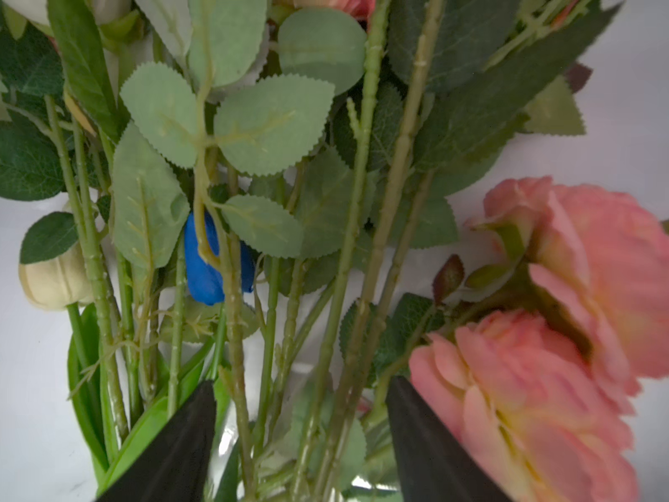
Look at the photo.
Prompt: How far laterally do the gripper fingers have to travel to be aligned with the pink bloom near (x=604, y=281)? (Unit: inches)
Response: right 3.3

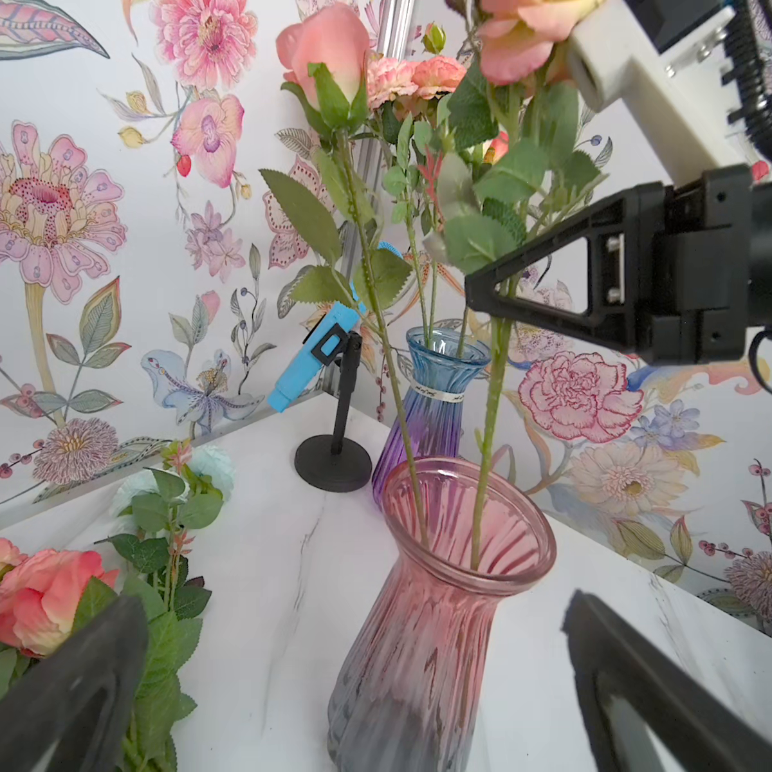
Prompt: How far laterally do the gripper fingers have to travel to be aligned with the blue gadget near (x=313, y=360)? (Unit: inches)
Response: left 2.1

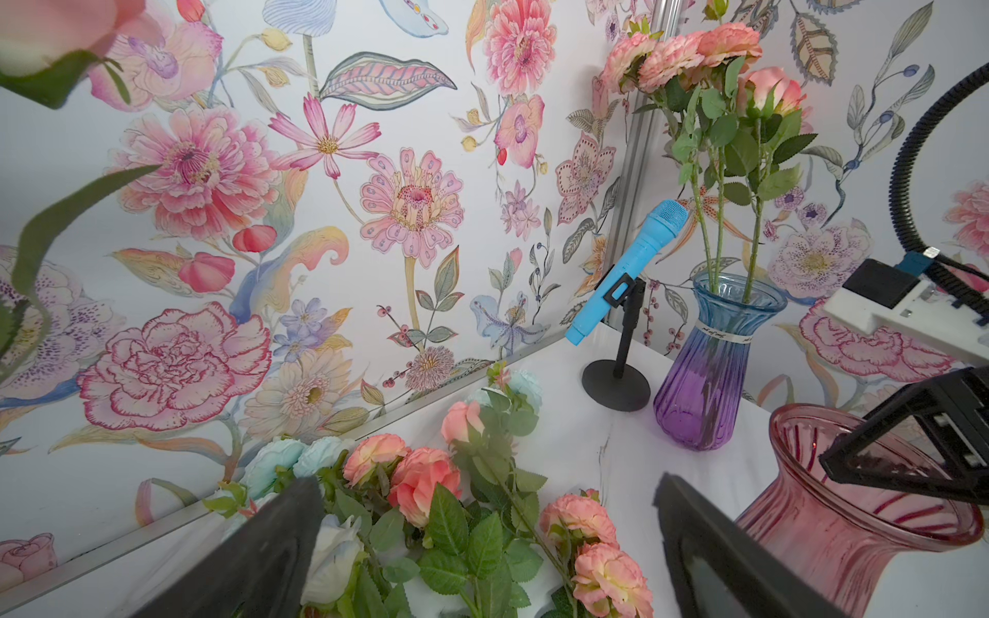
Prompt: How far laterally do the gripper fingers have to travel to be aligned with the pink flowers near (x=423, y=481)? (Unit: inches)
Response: left 2.6

